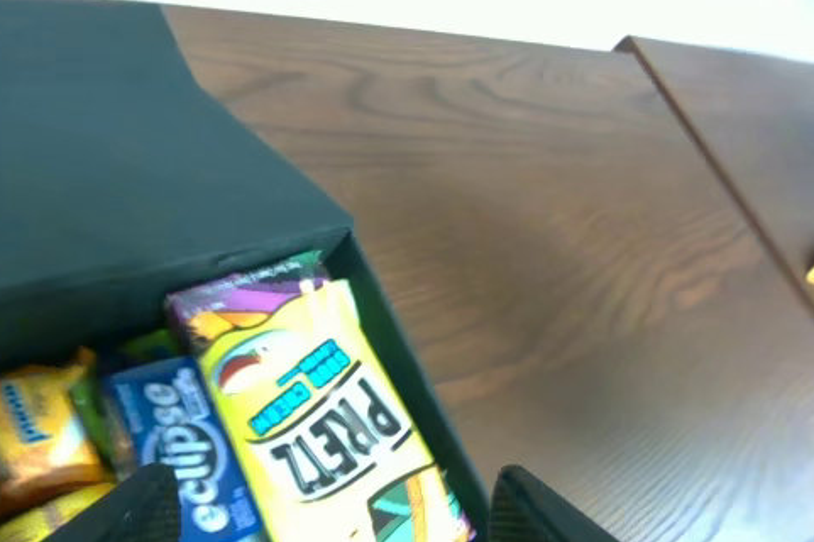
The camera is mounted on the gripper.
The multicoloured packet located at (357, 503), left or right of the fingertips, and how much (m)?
0.012 m to the right
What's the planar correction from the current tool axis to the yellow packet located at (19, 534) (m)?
0.108 m to the left / 0.086 m down
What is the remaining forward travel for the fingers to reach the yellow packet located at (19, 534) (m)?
0.064 m
